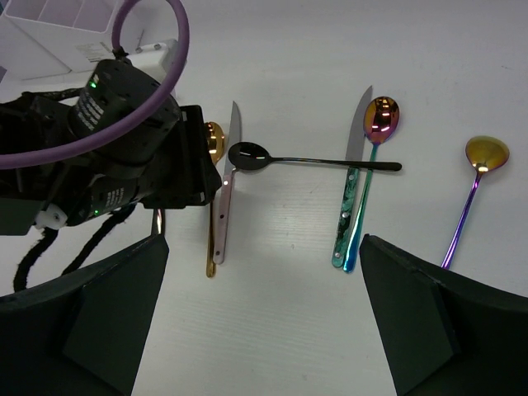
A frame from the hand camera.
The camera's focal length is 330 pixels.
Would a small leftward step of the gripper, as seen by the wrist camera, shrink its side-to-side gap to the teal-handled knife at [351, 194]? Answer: No
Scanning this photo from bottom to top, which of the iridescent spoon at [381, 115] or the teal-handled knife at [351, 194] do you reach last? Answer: The iridescent spoon
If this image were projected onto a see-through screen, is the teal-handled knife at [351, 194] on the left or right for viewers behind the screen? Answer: Left
